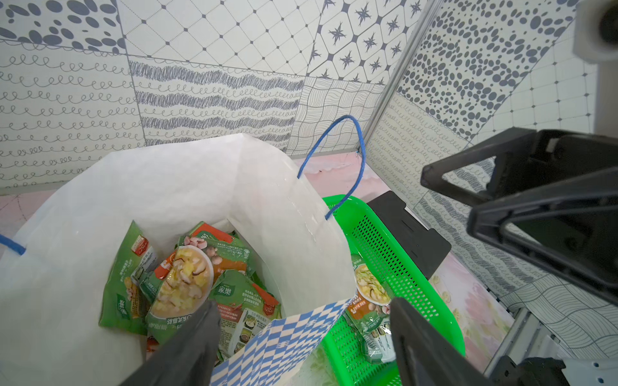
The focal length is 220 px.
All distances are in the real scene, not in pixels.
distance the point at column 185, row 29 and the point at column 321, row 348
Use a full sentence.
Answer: The real-world distance between the point at column 185, row 29 and the point at column 321, row 348 is approximately 63.4 centimetres.
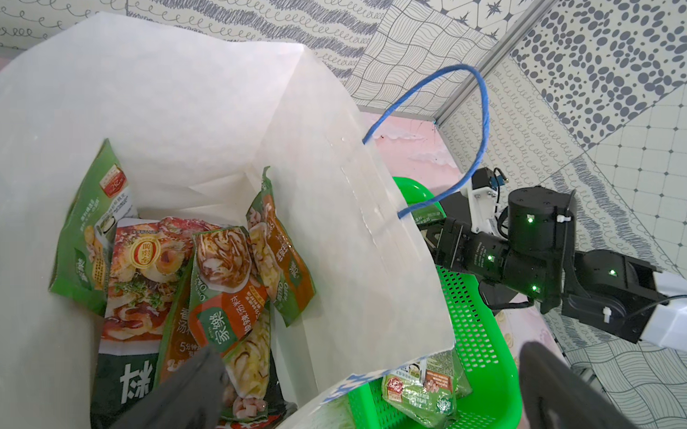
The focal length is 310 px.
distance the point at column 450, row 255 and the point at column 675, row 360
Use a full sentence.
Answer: The real-world distance between the point at column 450, row 255 and the point at column 675, row 360 is approximately 56.9 centimetres.
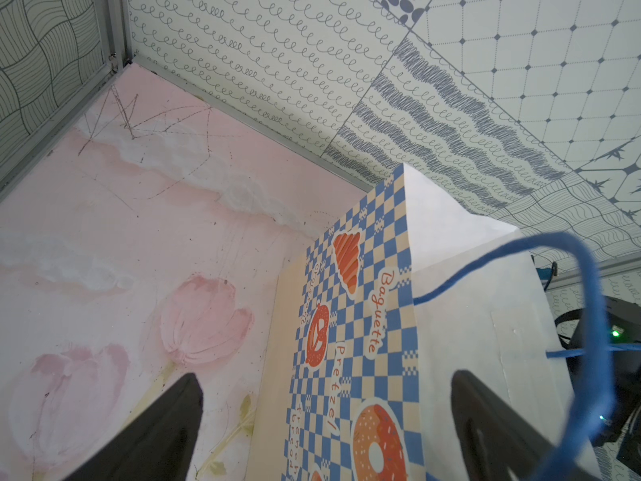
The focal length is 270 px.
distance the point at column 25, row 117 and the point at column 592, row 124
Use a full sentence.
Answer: The real-world distance between the point at column 25, row 117 and the point at column 592, row 124 is approximately 84.2 centimetres.
